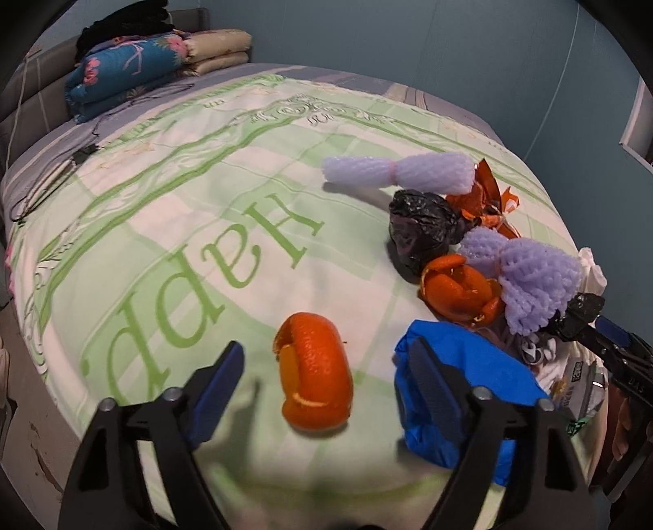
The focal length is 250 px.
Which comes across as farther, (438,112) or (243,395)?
(438,112)

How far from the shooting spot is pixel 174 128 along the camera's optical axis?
345 mm

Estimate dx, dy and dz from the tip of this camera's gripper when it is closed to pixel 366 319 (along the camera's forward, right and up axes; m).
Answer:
(0.031, 0.026, 0.007)

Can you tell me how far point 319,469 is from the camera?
105 millimetres

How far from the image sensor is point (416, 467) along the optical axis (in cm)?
10.5

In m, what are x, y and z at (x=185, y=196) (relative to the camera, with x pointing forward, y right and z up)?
(0.225, -0.149, 0.085)

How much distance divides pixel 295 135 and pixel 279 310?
0.301 m

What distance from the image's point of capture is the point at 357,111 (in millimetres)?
450

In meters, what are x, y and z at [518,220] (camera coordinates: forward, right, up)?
(0.281, 0.281, 0.083)

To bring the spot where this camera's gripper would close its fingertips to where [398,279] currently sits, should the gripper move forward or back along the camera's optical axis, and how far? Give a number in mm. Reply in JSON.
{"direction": "forward", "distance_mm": 57}

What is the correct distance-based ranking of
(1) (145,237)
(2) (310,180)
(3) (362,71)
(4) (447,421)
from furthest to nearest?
(3) (362,71) → (2) (310,180) → (1) (145,237) → (4) (447,421)

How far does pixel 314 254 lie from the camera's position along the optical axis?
7.54 inches

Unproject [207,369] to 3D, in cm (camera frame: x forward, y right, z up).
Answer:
(8.4, -4.5, -3.5)

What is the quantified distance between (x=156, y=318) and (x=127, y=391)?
0.054 m

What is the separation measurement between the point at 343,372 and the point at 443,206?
0.160 metres

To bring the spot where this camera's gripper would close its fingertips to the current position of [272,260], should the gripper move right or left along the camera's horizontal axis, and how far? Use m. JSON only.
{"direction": "left", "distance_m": 0.040}

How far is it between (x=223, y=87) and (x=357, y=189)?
624 mm

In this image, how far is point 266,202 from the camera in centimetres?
23.2

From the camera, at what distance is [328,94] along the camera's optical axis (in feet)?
1.728

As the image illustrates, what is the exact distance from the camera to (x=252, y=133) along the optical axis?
332mm

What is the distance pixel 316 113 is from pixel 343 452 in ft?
1.686

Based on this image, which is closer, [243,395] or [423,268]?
[243,395]

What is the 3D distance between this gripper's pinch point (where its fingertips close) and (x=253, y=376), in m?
0.048

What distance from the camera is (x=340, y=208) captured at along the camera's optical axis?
23.9 cm

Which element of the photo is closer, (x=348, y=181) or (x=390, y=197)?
(x=348, y=181)

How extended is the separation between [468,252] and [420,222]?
59 millimetres

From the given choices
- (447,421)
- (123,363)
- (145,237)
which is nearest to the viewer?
(447,421)
